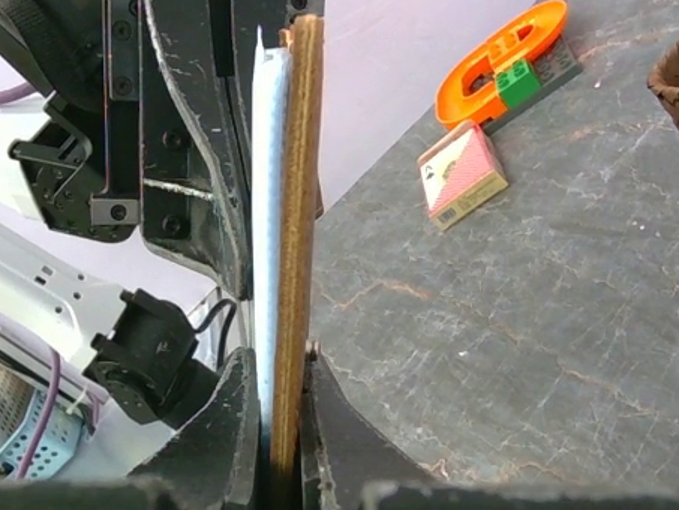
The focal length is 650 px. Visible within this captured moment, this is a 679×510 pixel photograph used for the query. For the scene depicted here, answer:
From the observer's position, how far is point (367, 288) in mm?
578

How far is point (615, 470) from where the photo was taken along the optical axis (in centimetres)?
30.4

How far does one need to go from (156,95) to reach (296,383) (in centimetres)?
15.7

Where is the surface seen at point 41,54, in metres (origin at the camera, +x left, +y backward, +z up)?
(0.135, -0.286, 0.090)

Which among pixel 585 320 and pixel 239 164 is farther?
pixel 585 320

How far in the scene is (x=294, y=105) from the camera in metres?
0.089

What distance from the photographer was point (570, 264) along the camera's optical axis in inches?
16.52

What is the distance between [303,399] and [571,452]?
26.2 centimetres

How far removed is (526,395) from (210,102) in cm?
25.8

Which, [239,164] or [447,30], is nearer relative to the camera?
[239,164]

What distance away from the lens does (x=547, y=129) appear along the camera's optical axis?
0.543m

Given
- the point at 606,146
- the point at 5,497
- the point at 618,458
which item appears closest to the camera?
the point at 5,497

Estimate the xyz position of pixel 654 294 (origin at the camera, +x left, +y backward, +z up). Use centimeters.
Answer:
(-16.7, -35.8, -2.2)

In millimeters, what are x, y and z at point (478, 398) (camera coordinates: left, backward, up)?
(-84, -396, -87)

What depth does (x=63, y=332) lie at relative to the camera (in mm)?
483

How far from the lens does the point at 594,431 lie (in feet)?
1.070

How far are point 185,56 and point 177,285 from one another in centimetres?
67.8

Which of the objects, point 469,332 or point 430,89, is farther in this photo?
point 430,89

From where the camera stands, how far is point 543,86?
1.902 ft

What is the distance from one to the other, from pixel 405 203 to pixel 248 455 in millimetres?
564

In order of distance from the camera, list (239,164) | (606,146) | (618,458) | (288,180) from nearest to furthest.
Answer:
(288,180) → (239,164) → (618,458) → (606,146)

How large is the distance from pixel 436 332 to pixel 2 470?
24.77 inches

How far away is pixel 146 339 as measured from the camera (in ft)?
1.670
